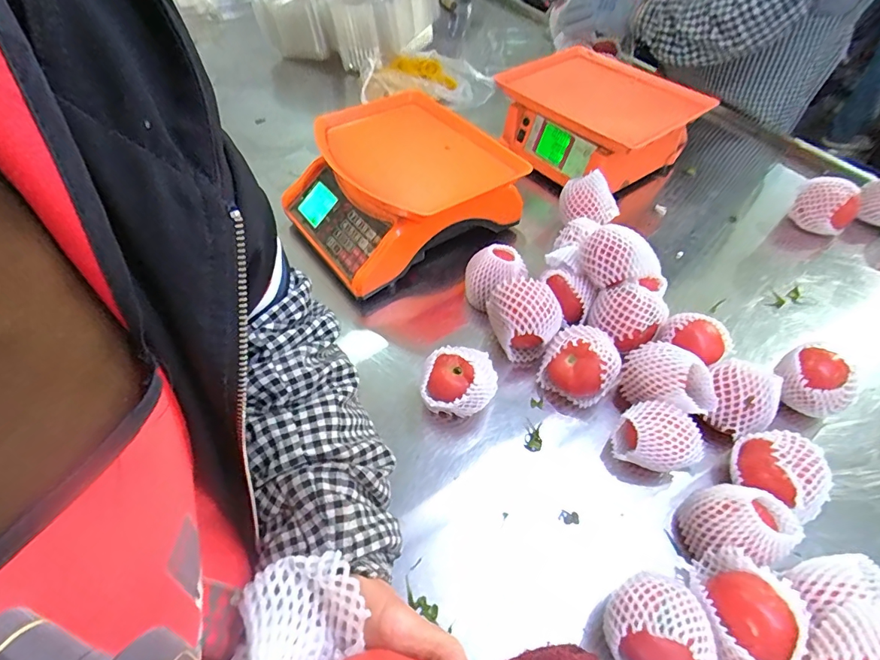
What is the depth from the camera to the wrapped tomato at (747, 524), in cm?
41.6
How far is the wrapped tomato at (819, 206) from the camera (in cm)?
73.8
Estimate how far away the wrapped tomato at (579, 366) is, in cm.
53.4
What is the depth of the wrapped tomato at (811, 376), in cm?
52.0
